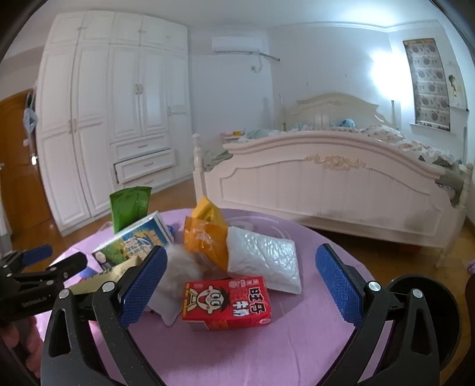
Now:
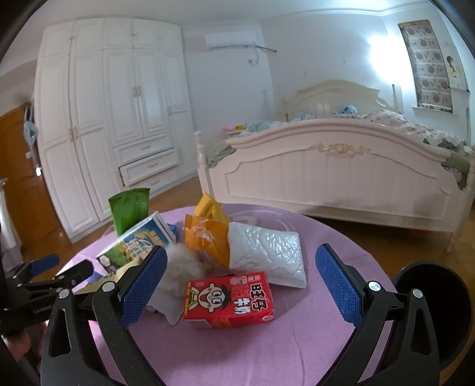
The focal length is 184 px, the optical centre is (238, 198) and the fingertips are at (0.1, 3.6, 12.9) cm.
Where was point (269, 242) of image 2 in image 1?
[267, 248]
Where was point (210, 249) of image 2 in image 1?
[209, 252]
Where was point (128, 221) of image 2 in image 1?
[127, 218]
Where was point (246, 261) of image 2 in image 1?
[244, 266]
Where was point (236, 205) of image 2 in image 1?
[232, 210]
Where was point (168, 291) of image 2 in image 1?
[166, 292]
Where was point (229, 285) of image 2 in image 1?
[228, 288]
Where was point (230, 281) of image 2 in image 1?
[229, 284]
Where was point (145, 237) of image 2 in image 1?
[144, 235]
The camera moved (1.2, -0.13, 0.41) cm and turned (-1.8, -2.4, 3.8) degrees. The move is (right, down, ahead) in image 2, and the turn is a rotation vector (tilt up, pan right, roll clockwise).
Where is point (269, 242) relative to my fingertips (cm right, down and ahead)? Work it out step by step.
Match in image 1: (267, 248)
Lens distortion: small
Corrected for the turn = (267, 248) rotated by (1.8, 2.4, -3.8) degrees = (278, 240)
Parallax in x = 278 - 269 = 9 px, too small to triangulate
Depth by eye ≈ 21.9 cm
Right of the camera ≈ 3.8 cm
Down from the camera ≈ 5.5 cm
From the fingertips = (right, down, depth) - fingertips = (3.8, 5.5, 21.9) - (0.1, 3.6, 12.9) = (3.7, 1.9, 9.0) cm
Between the fingers? no
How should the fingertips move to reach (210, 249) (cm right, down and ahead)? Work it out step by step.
Match in image 1: (209, 252)
Lens distortion: too large to triangulate
Depth by eye ≈ 20.3 cm
Right of the camera ≈ -3.2 cm
Down from the camera ≈ 5.9 cm
From the fingertips = (right, down, depth) - fingertips = (-3.2, 5.9, 20.3) - (0.1, 3.6, 12.9) = (-3.3, 2.3, 7.4) cm
Between the fingers? no
